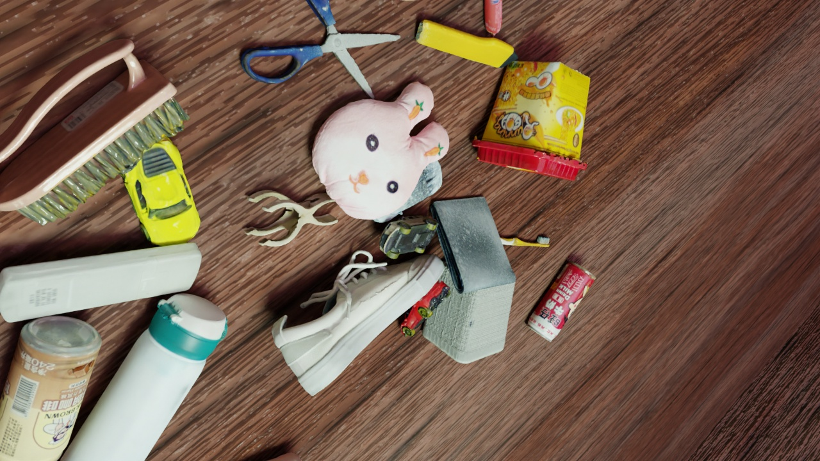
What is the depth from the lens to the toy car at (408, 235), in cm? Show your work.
Edges: (381, 234), (435, 234)
Actual span across the view ~ 6.3 cm
Span in pixels = 435 - 381 = 54 px
Focal length ~ 590 px
Distance = focal length * actual span / span in pixels = 590 * 6.3 / 54 = 68.8 cm
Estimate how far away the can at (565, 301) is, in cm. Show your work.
Edges: (583, 267), (537, 333)
Actual span across the view ~ 13.5 cm
Span in pixels = sqrt((583 - 537)**2 + (333 - 267)**2) = 80 px
Distance = focal length * actual span / span in pixels = 590 * 13.5 / 80 = 99.6 cm
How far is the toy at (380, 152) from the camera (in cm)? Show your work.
Edges: (319, 180), (447, 133)
Actual span across the view ~ 14.0 cm
Span in pixels = sqrt((447 - 319)**2 + (180 - 133)**2) = 136 px
Distance = focal length * actual span / span in pixels = 590 * 14.0 / 136 = 60.7 cm
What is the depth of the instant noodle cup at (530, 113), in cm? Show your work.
Edges: (530, 61), (530, 172)
Actual span across the view ~ 13.2 cm
Span in pixels = 172 - 61 = 111 px
Distance = focal length * actual span / span in pixels = 590 * 13.2 / 111 = 70.2 cm
